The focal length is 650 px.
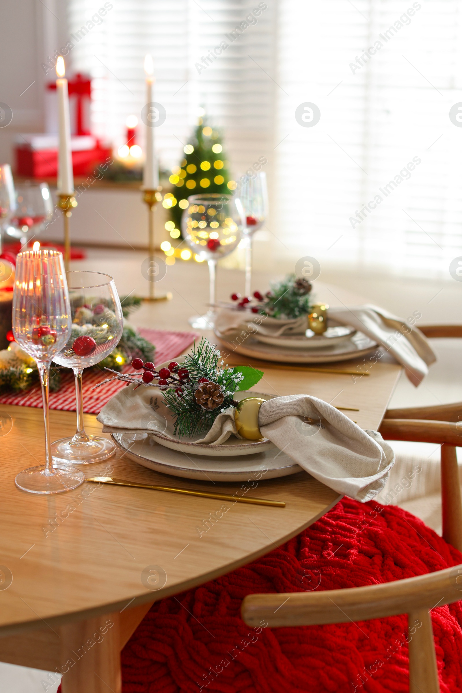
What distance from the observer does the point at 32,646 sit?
31.6 inches

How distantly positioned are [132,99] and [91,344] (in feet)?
11.5

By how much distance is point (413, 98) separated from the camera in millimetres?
3211

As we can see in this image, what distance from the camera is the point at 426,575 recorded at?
0.68 m

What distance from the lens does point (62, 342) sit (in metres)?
0.74

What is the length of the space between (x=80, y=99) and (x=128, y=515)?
3.67 metres

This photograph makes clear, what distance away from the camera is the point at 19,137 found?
13.6 ft

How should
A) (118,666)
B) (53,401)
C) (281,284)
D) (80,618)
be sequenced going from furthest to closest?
(281,284) → (53,401) → (118,666) → (80,618)

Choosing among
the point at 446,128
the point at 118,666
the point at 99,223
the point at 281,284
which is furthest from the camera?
the point at 99,223

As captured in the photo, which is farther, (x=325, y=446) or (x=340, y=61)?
(x=340, y=61)

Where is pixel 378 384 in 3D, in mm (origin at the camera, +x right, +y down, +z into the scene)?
(251, 65, 1108)

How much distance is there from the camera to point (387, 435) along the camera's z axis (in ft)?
3.54

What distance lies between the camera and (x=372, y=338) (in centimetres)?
120

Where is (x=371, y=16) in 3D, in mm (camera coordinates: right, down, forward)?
(694, -1631, 3229)

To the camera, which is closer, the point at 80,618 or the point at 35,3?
the point at 80,618

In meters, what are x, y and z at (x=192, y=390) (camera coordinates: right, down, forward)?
(-0.05, 0.06, 0.83)

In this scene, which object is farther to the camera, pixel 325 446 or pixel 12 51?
pixel 12 51

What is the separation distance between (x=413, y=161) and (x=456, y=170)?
0.21m

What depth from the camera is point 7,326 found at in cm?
110

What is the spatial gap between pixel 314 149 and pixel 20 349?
9.19 feet

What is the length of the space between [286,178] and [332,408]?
9.76ft

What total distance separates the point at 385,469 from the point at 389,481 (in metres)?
1.02

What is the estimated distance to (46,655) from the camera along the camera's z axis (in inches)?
31.1
